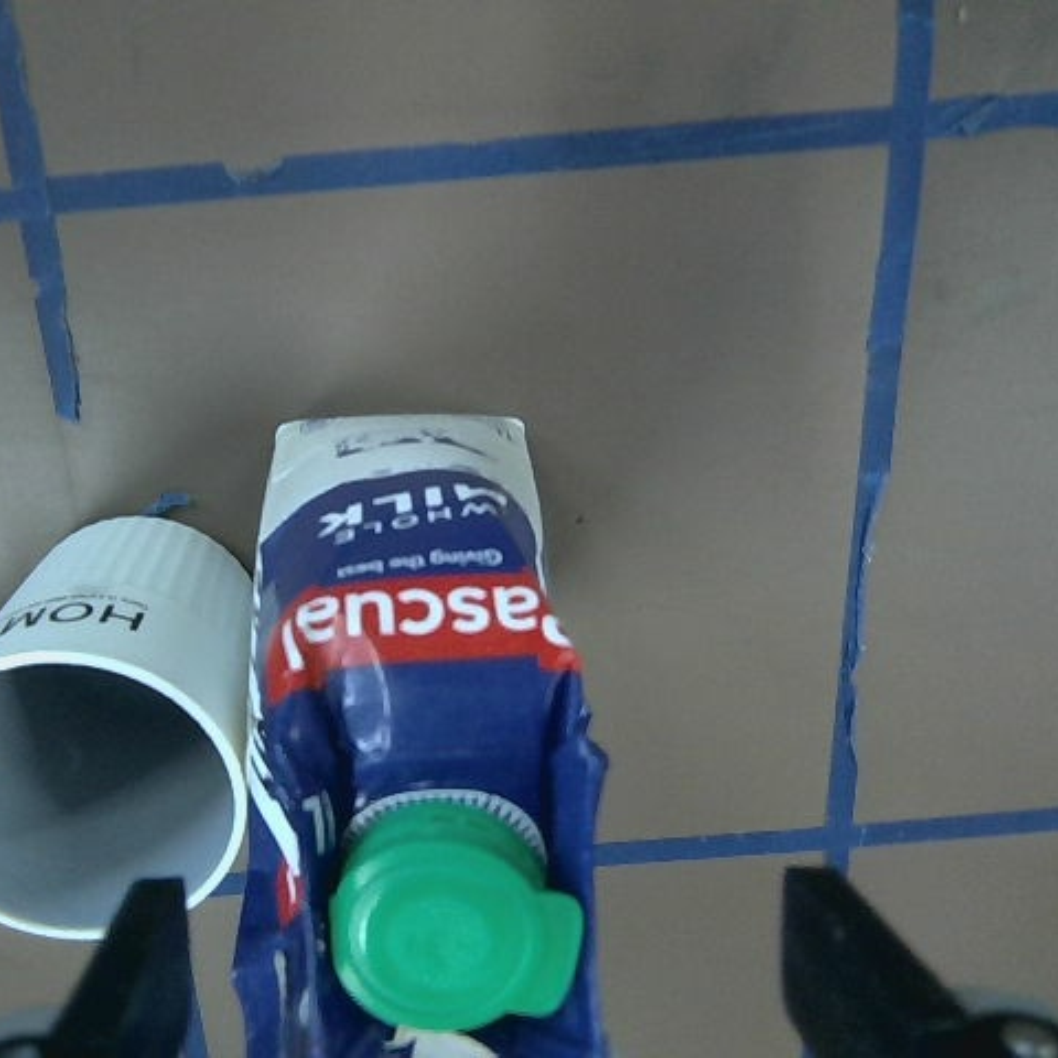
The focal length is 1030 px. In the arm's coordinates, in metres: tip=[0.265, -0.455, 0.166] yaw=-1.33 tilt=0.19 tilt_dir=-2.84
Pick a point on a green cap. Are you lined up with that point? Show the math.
Green cap: pixel (450, 935)
Spot straight below the gripper: (478, 898)
Offset right in the picture ≈ -0.005 m
Offset up in the picture ≈ 0.009 m (measured parallel to the ground, though from here the point appears below the landing spot)
Picture right, in the arm's axes = (cos(yaw), sin(yaw)) = (cos(-1.33), sin(-1.33)) = (0.238, -0.971)
Picture up, in the arm's axes = (-sin(yaw), cos(yaw)) = (0.971, 0.238)
Move = offset right * picture right + offset up * picture up = -0.005 * (0.238, -0.971) + 0.009 * (0.971, 0.238) = (0.008, 0.007) m
Goal = tip + move = (0.265, -0.455) + (0.008, 0.007) = (0.273, -0.448) m
Distance to move = sqrt(0.008^2 + 0.007^2) = 0.011 m
Lined up (within 0.02 m)? 0.011 < 0.02, so yes
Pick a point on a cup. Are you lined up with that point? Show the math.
Cup: pixel (54, 765)
Spot straight below the gripper: (478, 898)
Offset right in the picture ≈ -0.115 m
Offset up in the picture ≈ -0.051 m (measured parallel to the ground, though from here the point appears above the landing spot)
Picture right, in the arm's axes = (cos(yaw), sin(yaw)) = (cos(-1.33), sin(-1.33)) = (0.238, -0.971)
Picture up, in the arm's axes = (-sin(yaw), cos(yaw)) = (0.971, 0.238)
Move = offset right * picture right + offset up * picture up = -0.115 * (0.238, -0.971) + (-0.051) * (0.971, 0.238) = (-0.077, 0.100) m
Goal = tip + move = (0.265, -0.455) + (-0.077, 0.100) = (0.188, -0.355) m
Distance to move = sqrt((-0.077)^2 + 0.100^2) = 0.126 m
Lined up (within 0.02 m)? 0.126 >= 0.02, so no
